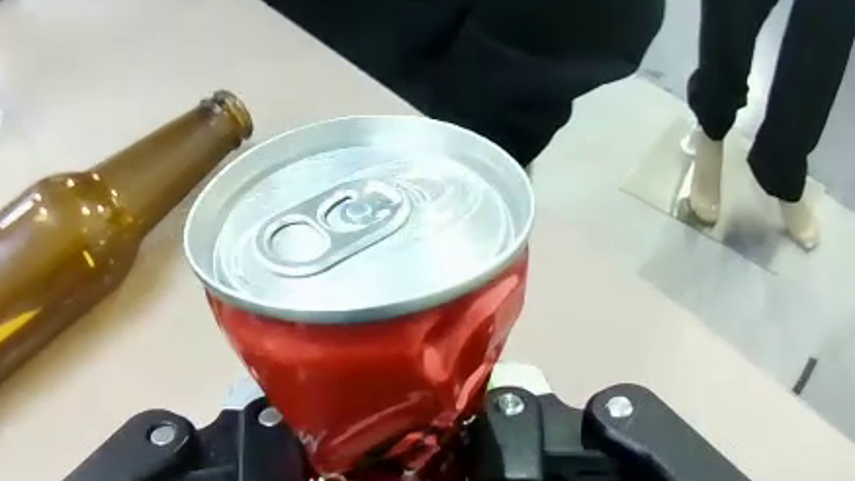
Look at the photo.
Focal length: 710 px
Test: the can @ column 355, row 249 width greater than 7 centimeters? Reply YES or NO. NO
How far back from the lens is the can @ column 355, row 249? Maybe 10.4 centimeters.
